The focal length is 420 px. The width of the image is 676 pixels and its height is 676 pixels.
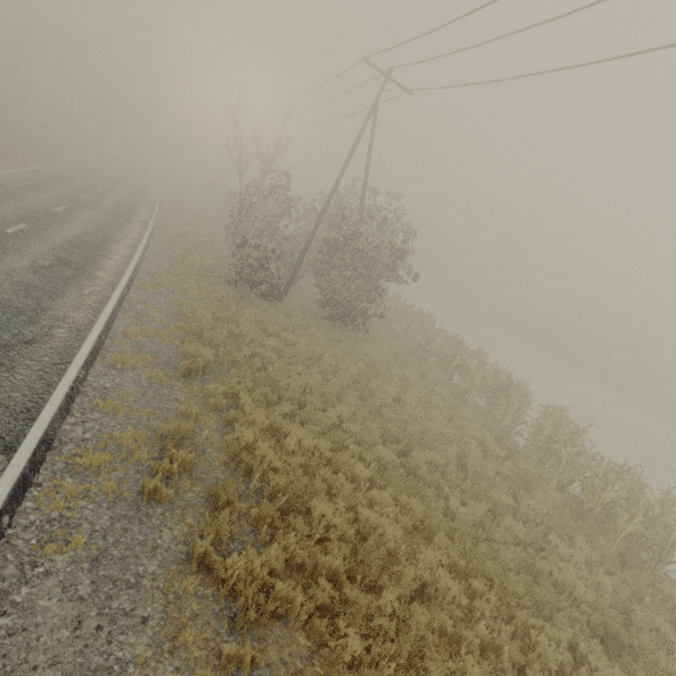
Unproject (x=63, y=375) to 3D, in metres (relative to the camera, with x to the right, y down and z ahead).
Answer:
(-5.20, 0.69, 8.53)

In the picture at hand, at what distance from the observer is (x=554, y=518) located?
10093 millimetres

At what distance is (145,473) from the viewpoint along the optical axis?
22.3ft

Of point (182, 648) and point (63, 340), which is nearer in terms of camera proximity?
point (182, 648)

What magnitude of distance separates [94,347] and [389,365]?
1073cm

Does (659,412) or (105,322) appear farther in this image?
(659,412)

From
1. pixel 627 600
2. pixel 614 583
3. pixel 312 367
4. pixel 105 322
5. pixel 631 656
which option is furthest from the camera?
pixel 312 367

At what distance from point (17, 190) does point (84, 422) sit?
18312mm

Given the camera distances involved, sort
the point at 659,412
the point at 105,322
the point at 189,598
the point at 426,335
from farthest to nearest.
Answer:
the point at 659,412 → the point at 426,335 → the point at 105,322 → the point at 189,598

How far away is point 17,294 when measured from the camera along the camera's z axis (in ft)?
35.2

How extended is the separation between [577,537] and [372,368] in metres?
8.83

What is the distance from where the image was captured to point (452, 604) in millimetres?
7285

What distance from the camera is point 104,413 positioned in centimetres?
819

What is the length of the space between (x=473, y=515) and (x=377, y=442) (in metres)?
2.68

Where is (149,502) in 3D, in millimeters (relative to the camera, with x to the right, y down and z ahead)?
(-2779, 2438, 6682)

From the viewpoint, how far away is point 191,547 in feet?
20.1

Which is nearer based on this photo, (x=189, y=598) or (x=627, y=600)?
(x=189, y=598)
